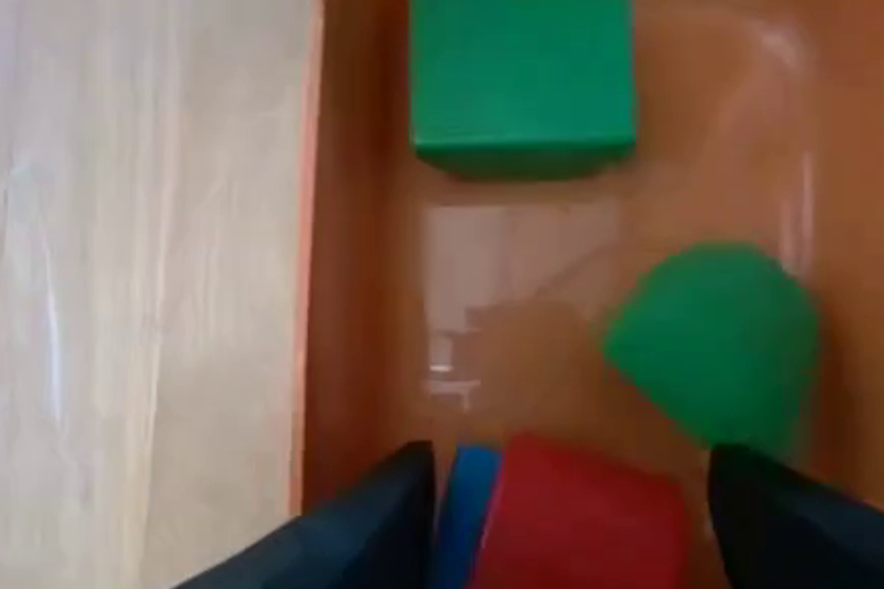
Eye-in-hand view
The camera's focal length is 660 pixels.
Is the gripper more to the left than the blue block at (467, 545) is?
No.
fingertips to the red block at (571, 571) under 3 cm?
Yes.
